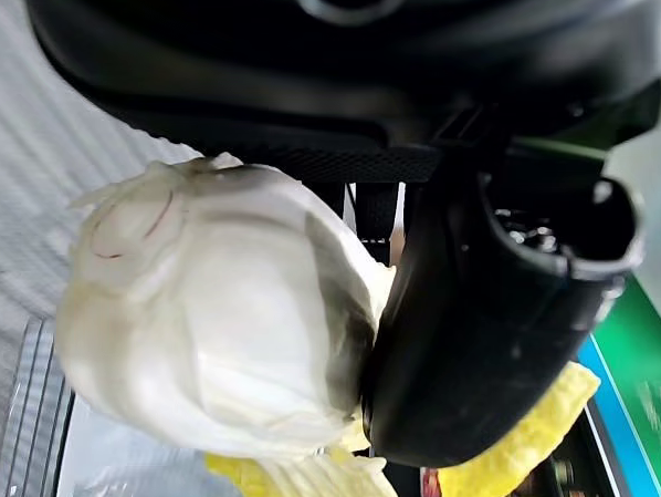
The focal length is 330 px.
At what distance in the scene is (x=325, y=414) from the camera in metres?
0.077

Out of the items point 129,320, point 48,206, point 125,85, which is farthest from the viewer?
point 48,206

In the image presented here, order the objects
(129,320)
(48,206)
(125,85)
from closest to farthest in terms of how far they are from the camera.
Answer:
(125,85) < (129,320) < (48,206)

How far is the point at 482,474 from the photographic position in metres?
0.100

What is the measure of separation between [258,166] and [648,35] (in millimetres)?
70

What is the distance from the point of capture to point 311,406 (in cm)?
7.5

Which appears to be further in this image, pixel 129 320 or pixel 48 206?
pixel 48 206

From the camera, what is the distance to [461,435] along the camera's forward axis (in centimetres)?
6.8

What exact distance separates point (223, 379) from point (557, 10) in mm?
81

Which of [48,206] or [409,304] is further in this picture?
[48,206]

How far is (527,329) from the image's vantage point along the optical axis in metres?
0.048

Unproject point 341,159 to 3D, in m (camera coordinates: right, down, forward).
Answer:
(0.003, -0.021, 0.080)

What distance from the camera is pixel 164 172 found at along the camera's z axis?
0.083m

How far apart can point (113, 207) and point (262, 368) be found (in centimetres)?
5.2

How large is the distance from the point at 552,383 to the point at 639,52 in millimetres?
51

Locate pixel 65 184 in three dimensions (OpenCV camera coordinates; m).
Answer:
(-0.625, -0.150, 0.856)

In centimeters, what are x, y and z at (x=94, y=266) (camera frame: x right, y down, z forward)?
(-5.2, 0.4, 7.9)

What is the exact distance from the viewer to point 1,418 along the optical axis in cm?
70.8

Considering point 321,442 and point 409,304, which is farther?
point 321,442

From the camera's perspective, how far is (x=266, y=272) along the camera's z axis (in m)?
0.073

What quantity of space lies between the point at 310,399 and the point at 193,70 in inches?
2.56

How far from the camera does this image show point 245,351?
0.072 m

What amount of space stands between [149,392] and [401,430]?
2.14 inches
